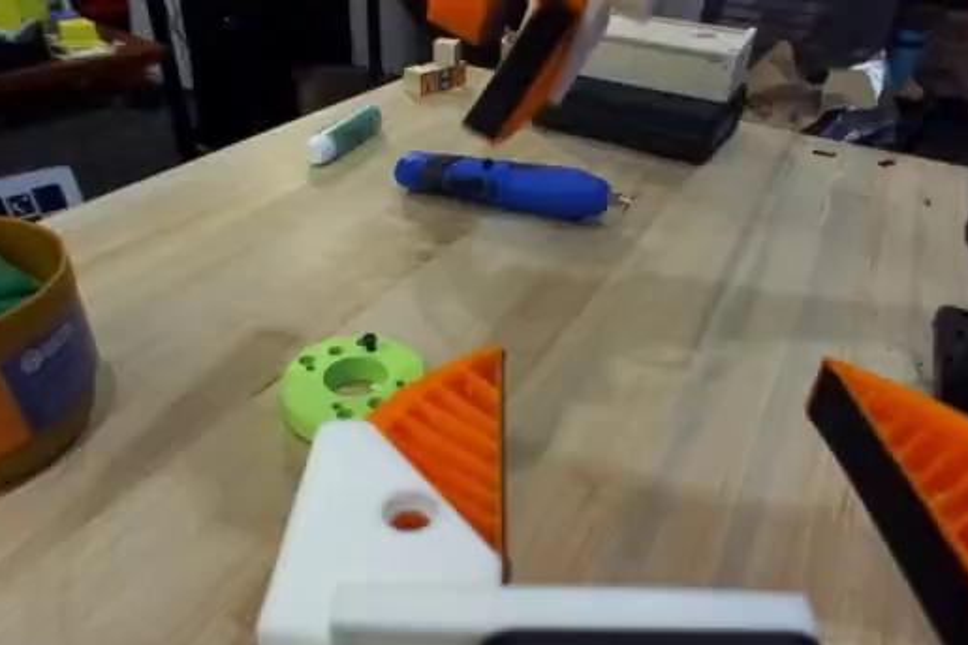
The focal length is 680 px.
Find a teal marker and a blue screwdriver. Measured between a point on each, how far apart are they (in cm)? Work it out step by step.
Teal marker: pixel (358, 128), depth ≈ 76.2 cm
Blue screwdriver: pixel (553, 190), depth ≈ 61.8 cm
Gap across the image ≈ 22.9 cm
Depth gap = 76.2 - 61.8 = 14.4 cm
Distance = √(gap across the image² + depth gap²) = √(22.9² + 14.4²) = 27.1 cm
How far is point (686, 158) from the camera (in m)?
0.773
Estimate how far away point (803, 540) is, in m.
0.356
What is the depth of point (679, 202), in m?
0.693
